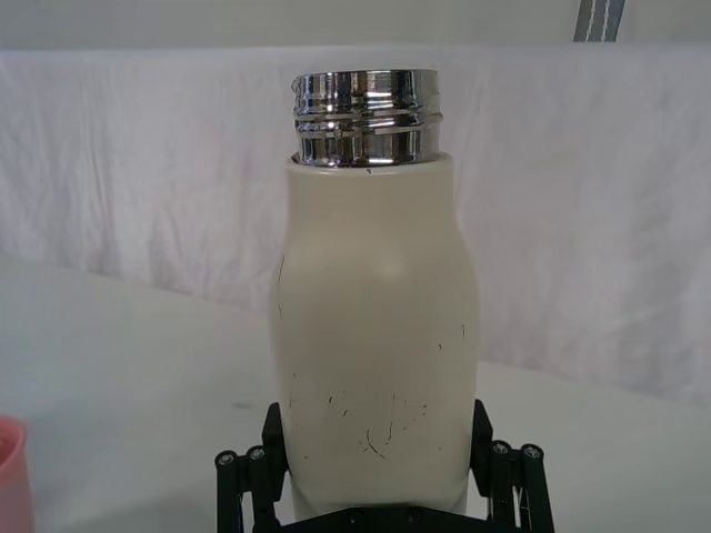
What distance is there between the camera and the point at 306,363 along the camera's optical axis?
0.407 feet

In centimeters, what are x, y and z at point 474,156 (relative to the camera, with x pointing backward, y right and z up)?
(-45.2, 12.0, 12.2)

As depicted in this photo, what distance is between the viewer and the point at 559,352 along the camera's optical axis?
0.484 metres

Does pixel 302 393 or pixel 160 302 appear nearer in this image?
pixel 302 393

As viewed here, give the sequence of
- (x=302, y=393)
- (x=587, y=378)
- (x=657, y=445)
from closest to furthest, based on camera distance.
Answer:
(x=302, y=393)
(x=657, y=445)
(x=587, y=378)

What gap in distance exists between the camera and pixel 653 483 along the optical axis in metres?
0.302

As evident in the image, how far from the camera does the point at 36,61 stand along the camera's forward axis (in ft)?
2.058

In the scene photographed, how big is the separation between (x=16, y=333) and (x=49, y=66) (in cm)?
40.0

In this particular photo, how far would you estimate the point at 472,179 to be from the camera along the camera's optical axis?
46.1 cm

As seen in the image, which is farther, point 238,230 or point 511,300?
point 238,230

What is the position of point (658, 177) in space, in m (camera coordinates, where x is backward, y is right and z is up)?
(-0.403, 0.278, 0.090)

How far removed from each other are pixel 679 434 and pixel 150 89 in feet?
2.270

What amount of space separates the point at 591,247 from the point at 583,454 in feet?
0.689

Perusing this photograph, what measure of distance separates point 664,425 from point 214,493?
35.9cm

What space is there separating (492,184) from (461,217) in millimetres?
46

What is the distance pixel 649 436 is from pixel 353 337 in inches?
13.74

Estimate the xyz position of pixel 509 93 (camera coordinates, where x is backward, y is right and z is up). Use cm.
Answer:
(-42.5, 14.7, 17.6)

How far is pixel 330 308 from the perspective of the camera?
0.115 metres

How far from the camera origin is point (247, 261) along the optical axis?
60.1 centimetres

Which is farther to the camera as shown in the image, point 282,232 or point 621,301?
point 282,232

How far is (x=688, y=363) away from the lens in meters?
0.443

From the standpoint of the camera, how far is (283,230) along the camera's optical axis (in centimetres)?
56.4

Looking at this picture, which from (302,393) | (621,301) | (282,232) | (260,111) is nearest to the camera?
(302,393)
